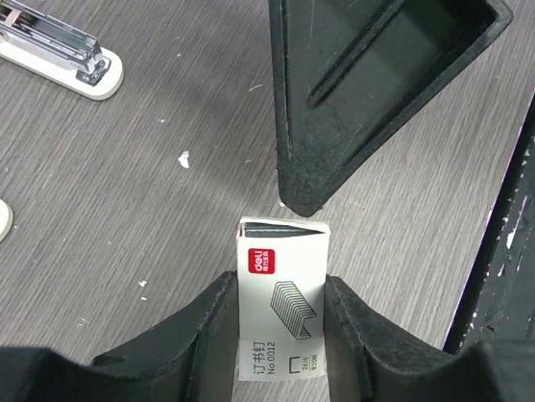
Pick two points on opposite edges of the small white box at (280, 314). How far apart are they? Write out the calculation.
Physical span ~ 5.4 cm
Endpoints: (279, 379), (283, 220)
Apparent span = sqrt((283 - 279)**2 + (379 - 220)**2) = 159 px
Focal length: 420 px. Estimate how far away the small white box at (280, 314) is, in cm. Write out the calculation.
Distance = focal length * physical span / apparent span = 420 * 5.4 / 159 = 14.3 cm
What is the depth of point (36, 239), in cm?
22.2
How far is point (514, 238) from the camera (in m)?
0.28
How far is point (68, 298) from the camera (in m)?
0.22
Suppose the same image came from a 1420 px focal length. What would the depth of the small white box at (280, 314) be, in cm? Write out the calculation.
Distance = focal length * physical span / apparent span = 1420 * 5.4 / 159 = 48.2 cm
